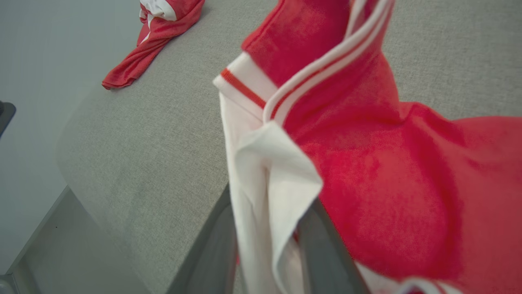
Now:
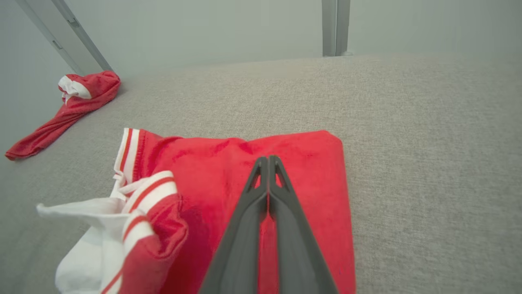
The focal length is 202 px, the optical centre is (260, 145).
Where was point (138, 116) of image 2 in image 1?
[236, 47]
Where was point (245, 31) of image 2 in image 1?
out of view
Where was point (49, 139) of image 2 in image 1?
[140, 68]
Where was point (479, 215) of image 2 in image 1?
out of view
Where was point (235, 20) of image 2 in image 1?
out of view
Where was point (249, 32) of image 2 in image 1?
out of view
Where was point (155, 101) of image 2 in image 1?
[253, 25]
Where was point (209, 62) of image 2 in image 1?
out of view
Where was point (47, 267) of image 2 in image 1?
[171, 215]
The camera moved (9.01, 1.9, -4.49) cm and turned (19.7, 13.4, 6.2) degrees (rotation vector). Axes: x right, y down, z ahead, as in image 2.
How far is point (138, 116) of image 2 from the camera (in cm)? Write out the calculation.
In image 1: (236, 47)
Lens distortion: small
Corrected for the turn = (236, 47) rotated by (-19.7, -13.4, -6.2) degrees = (184, 125)
Shift in x = 184 - 138 = 46 px
Pixels from centre = 184 - 260 = -76 px
Depth = (focal length × move right - pixels from centre × move ahead) / shift = (202 × 9.01 - (-76) × (-4.49)) / 46 = (1820.02 - 341.24) / 46 = 1478.78 / 46 = 32.1 cm
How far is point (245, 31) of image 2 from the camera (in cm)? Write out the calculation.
In image 1: out of view, so can't triangulate
Depth by eye ≈ 64.4 cm
